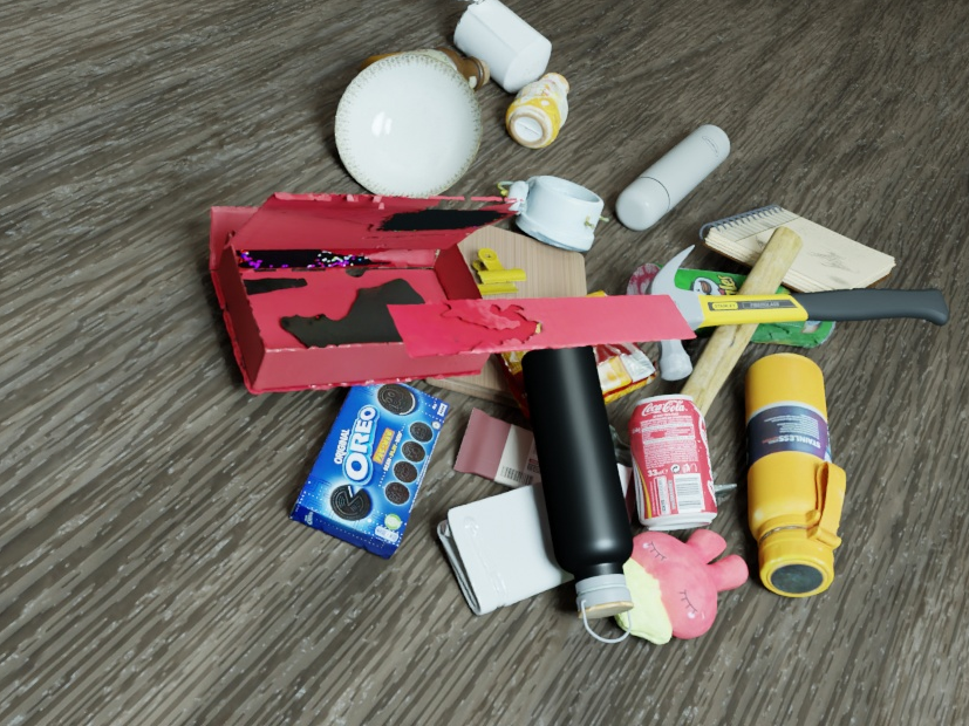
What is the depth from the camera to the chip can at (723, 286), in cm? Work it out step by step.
Edges: (638, 266), (828, 339)
Actual span across the view: about 21.0 cm
Span in pixels = sqrt((828 - 638)^2 + (339 - 266)^2) = 204 px
Focal length: about 1080 px
Depth = focal length * actual span / span in pixels = 1080 * 21.0 / 204 = 111.2 cm
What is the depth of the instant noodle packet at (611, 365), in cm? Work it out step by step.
Edges: (508, 385), (655, 373)
Actual span across the view: about 13.0 cm
Span in pixels = sqrt((655 - 508)^2 + (385 - 373)^2) = 147 px
Depth = focal length * actual span / span in pixels = 1080 * 13.0 / 147 = 95.5 cm
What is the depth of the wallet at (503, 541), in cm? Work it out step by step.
Edges: (449, 564), (548, 529)
Actual span across the view: about 8.2 cm
Span in pixels = sqrt((548 - 449)^2 + (564 - 529)^2) = 105 px
Depth = focal length * actual span / span in pixels = 1080 * 8.2 / 105 = 84.3 cm
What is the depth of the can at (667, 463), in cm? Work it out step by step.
Edges: (660, 395), (680, 529)
Actual span across the view: about 11.4 cm
Span in pixels = sqrt((680 - 660)^2 + (529 - 395)^2) = 135 px
Depth = focal length * actual span / span in pixels = 1080 * 11.4 / 135 = 91.2 cm
